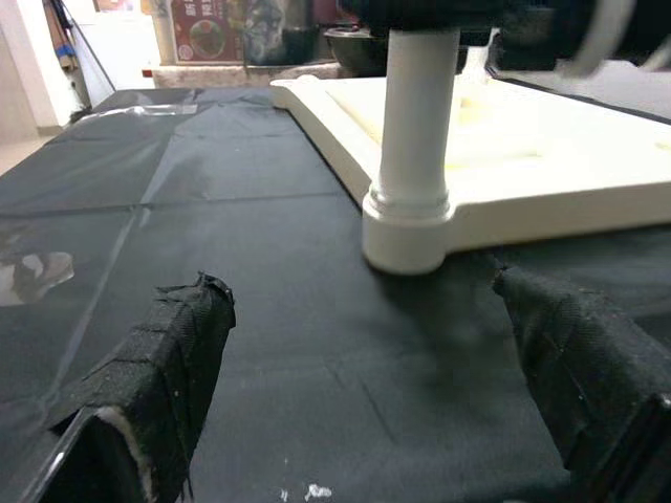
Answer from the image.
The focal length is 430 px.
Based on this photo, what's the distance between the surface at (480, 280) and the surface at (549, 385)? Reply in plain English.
The surface at (480, 280) and the surface at (549, 385) sit about 17.2 cm from each other.
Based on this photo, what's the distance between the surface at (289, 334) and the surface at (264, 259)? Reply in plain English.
The surface at (289, 334) and the surface at (264, 259) sit about 7.5 cm from each other.
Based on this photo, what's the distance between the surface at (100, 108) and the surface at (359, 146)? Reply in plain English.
The surface at (100, 108) and the surface at (359, 146) sit about 49.1 cm from each other.
